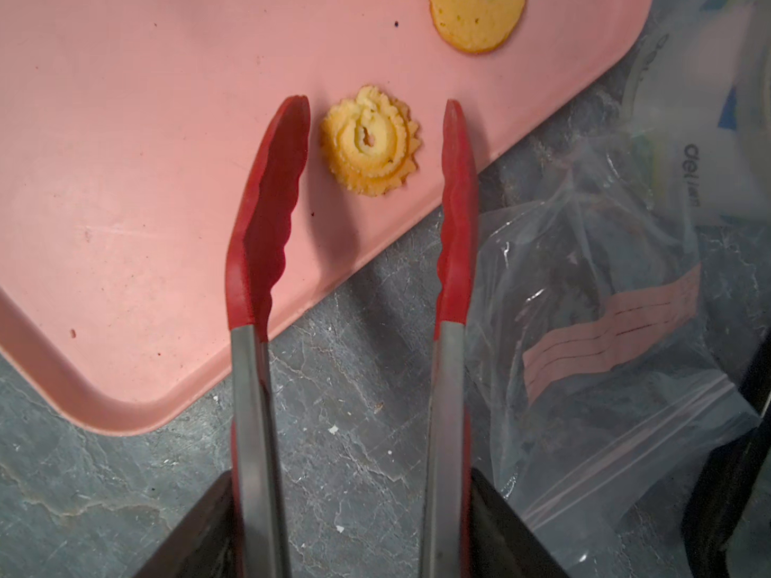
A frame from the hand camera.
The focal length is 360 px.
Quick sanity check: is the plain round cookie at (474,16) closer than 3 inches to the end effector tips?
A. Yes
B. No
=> B
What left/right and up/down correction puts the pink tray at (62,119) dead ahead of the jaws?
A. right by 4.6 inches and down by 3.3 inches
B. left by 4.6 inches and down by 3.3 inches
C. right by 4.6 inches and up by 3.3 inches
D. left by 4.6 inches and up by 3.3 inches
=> D
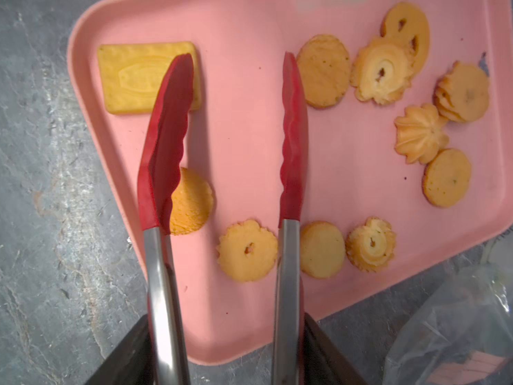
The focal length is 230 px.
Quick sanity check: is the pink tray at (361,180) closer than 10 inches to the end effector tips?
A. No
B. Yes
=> B
